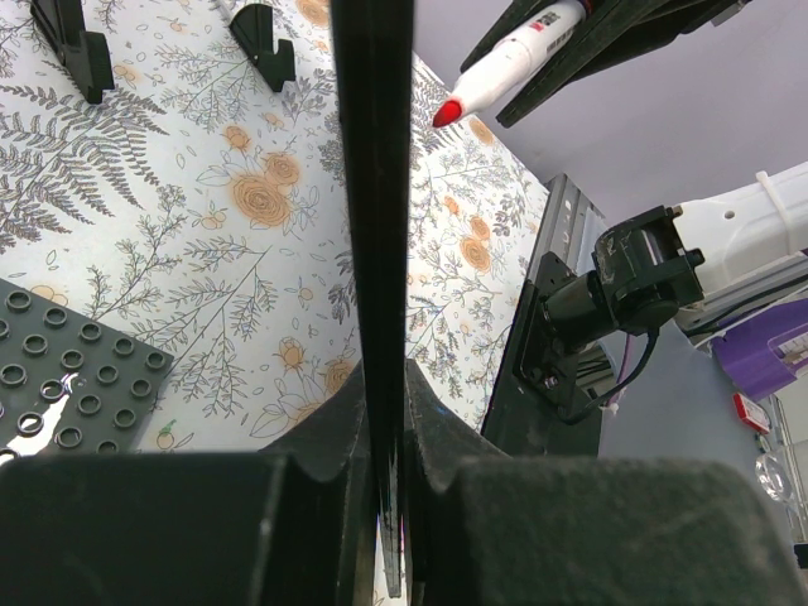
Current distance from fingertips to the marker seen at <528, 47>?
91 millimetres
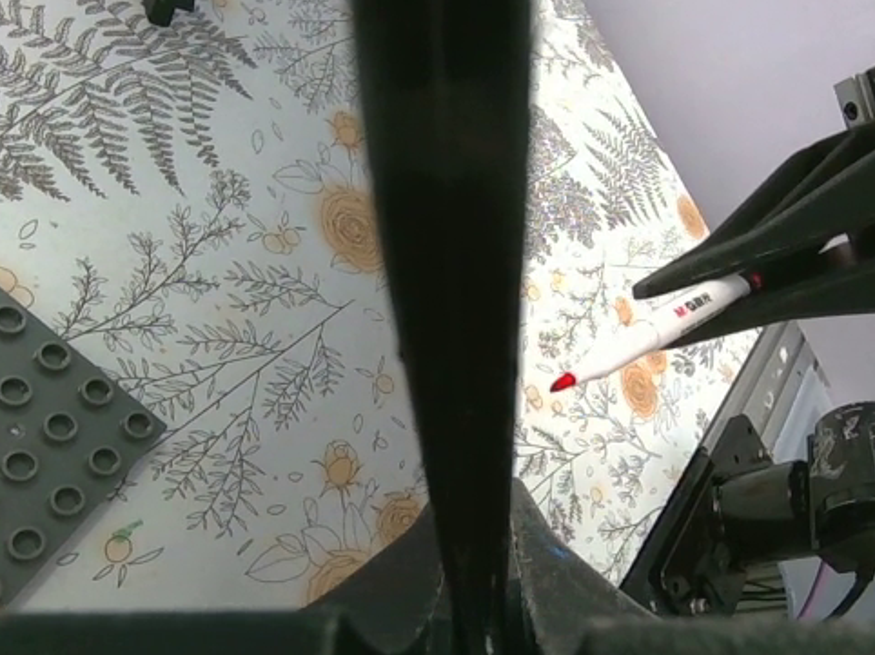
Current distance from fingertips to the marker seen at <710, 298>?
94 millimetres
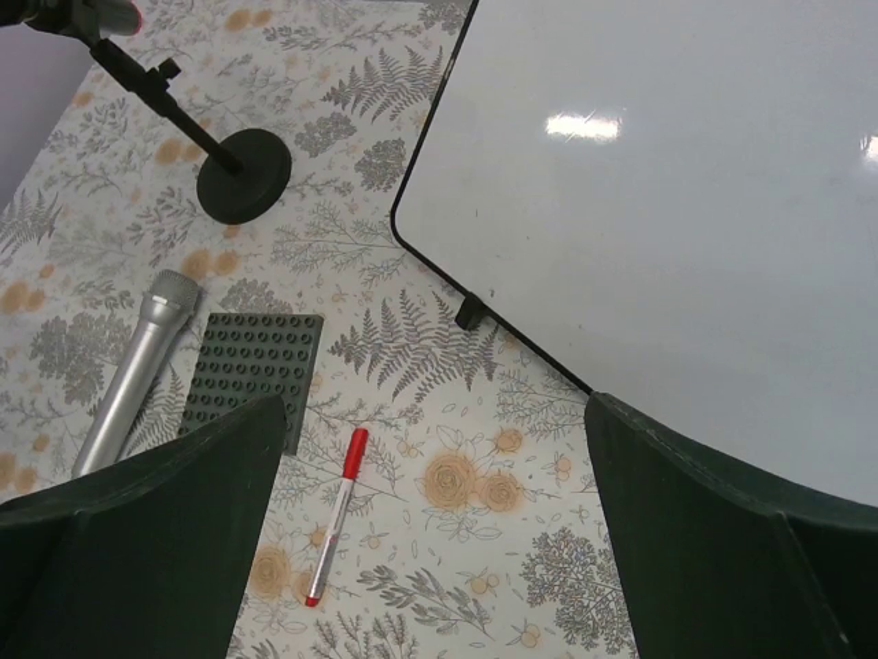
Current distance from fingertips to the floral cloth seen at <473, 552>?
286 millimetres
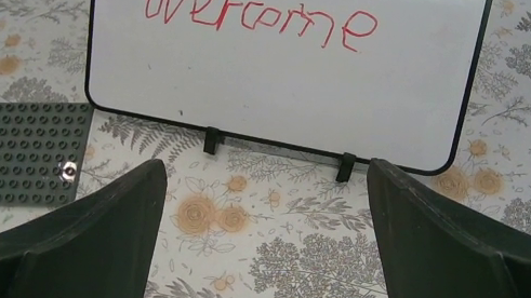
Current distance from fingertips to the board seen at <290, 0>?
319 millimetres
